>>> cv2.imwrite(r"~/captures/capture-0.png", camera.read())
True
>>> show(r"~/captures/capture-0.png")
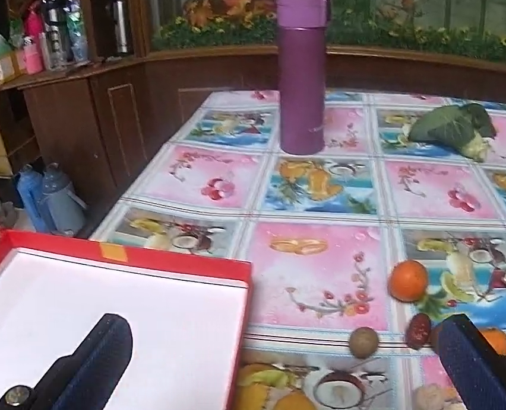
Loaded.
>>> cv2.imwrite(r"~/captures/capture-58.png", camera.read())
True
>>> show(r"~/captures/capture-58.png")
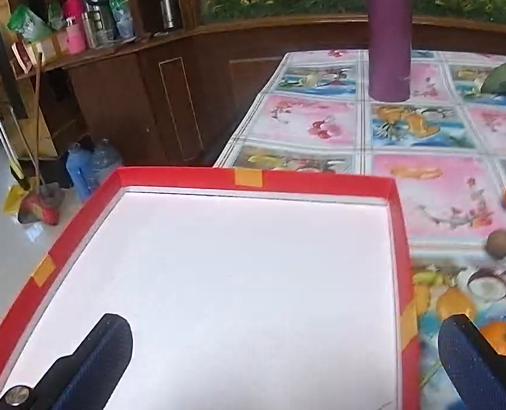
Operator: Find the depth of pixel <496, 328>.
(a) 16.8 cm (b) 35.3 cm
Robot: (a) 16.8 cm
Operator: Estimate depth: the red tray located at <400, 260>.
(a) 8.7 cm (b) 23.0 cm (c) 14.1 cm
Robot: (b) 23.0 cm
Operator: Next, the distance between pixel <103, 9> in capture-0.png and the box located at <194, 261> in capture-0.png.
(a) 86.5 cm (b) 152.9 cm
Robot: (b) 152.9 cm
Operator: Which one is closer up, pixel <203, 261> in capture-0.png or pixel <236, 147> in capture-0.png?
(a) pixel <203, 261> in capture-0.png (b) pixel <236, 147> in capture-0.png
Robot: (a) pixel <203, 261> in capture-0.png
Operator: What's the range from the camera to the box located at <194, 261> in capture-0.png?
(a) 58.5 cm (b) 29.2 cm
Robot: (b) 29.2 cm
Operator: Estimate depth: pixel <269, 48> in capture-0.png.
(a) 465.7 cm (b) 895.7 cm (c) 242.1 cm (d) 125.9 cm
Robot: (d) 125.9 cm
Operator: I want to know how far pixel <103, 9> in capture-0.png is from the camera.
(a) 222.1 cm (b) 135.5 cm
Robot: (b) 135.5 cm
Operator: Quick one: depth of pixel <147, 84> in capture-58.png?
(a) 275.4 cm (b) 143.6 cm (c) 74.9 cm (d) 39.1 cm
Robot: (b) 143.6 cm
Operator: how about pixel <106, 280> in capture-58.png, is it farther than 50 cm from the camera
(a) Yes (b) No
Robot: (b) No
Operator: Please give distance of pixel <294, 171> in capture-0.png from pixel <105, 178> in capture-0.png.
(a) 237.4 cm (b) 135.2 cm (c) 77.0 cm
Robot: (b) 135.2 cm
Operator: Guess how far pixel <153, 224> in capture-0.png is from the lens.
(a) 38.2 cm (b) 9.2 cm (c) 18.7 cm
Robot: (a) 38.2 cm
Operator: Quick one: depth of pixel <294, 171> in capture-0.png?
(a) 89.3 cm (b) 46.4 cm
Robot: (b) 46.4 cm
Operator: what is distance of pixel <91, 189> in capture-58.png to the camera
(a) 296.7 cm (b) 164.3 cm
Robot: (b) 164.3 cm
